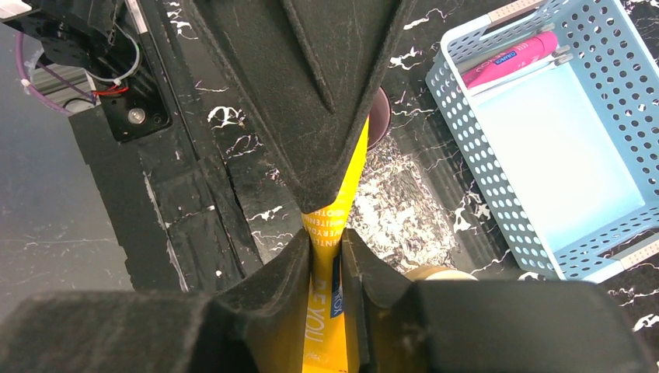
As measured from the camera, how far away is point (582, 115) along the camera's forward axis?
43.6 centimetres

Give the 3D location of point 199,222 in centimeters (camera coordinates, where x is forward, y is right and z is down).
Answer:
(40.1, -15.6, 3.9)

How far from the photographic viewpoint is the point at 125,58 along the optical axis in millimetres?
380

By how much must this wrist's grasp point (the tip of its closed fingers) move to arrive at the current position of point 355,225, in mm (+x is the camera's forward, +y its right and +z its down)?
(257, 38, 25)

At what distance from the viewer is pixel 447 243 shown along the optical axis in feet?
1.348

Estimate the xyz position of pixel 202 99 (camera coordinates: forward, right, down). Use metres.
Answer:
(0.416, -0.158, -0.112)

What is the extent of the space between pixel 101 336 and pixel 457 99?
39.3 centimetres

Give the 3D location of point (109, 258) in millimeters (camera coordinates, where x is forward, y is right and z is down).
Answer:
(389, -256, 80)

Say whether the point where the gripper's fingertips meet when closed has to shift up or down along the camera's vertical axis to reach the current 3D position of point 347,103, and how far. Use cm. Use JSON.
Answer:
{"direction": "up", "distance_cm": 4.3}

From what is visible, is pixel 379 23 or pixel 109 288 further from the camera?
pixel 109 288

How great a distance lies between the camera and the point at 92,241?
39.0 cm

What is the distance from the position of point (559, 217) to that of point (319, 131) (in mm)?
432

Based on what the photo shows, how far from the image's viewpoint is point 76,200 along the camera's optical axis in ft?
1.293

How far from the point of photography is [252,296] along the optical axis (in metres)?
0.075

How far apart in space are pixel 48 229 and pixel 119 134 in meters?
0.136

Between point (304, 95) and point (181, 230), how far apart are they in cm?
35.2

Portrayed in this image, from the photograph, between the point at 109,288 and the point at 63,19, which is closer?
the point at 63,19

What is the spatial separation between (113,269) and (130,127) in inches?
6.62

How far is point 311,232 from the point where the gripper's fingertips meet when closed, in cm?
2.0

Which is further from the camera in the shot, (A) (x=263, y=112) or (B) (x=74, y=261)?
(B) (x=74, y=261)

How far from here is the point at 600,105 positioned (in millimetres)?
428

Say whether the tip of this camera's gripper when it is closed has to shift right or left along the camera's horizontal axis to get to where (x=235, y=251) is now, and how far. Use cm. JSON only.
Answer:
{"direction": "left", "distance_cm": 10.4}

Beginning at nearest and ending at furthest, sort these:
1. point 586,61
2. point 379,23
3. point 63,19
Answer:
1. point 379,23
2. point 63,19
3. point 586,61

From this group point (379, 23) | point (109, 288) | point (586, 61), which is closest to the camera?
point (379, 23)

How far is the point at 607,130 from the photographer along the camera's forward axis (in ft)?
1.419

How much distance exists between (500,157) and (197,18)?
33.0cm

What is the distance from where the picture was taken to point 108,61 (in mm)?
359
